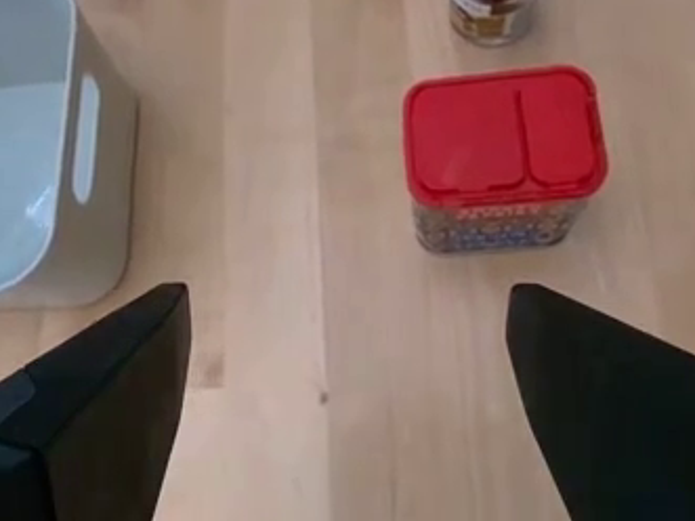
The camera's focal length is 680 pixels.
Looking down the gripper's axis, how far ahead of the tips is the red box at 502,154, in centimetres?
12.3
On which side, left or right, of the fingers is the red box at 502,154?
right
